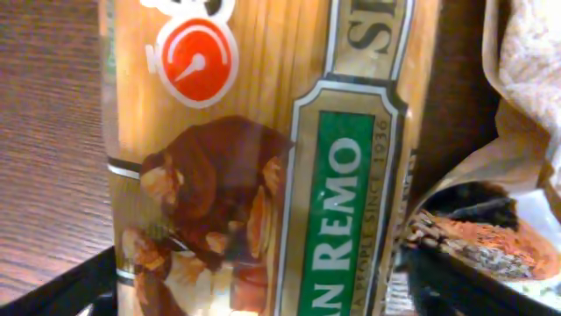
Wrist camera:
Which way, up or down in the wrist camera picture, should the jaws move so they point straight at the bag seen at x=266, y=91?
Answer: up
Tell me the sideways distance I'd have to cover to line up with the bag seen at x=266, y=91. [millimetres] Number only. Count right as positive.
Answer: -2
